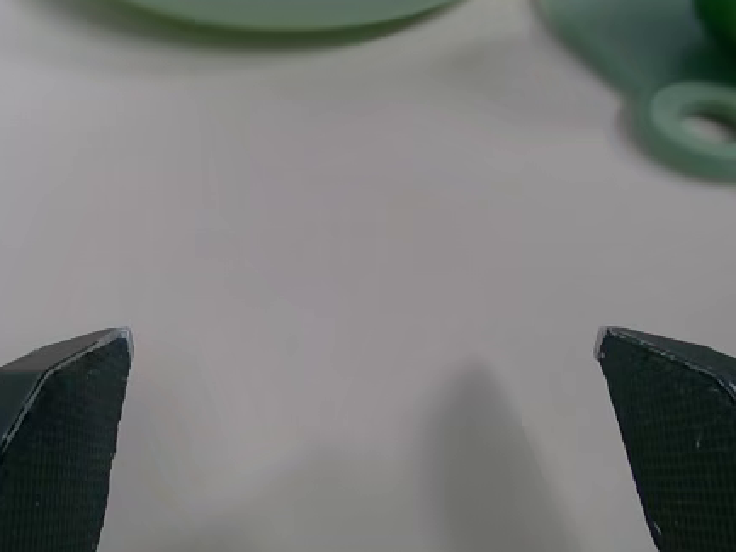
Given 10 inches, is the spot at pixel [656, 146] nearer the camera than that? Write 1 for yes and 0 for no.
1

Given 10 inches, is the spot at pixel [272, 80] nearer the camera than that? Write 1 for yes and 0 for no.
1

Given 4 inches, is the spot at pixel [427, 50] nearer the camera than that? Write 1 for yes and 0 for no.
0

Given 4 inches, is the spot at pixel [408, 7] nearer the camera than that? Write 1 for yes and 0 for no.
0

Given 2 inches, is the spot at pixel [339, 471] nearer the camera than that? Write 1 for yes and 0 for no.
0

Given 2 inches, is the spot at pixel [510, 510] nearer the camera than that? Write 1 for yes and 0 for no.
0

